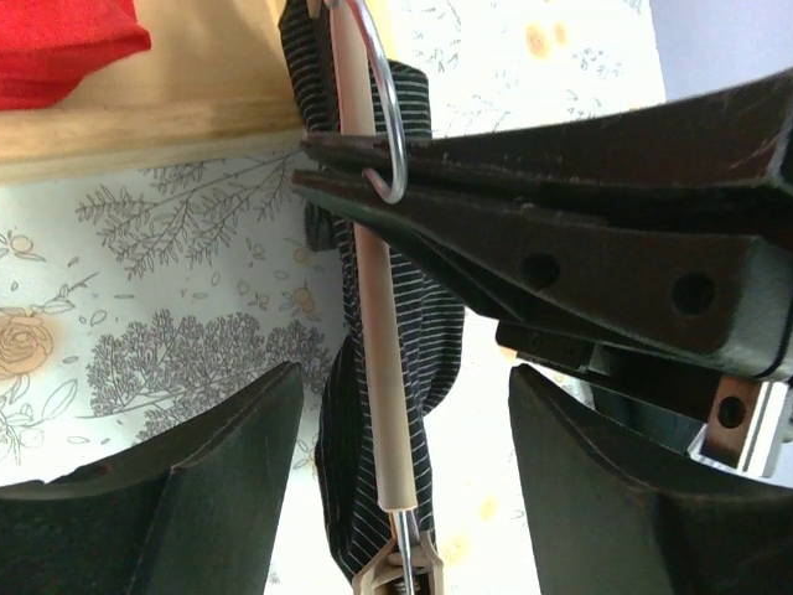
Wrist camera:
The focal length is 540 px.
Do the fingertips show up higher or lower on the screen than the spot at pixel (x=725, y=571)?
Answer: higher
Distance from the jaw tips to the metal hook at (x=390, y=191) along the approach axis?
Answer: 0.028 m
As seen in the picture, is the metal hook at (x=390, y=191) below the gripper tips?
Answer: no
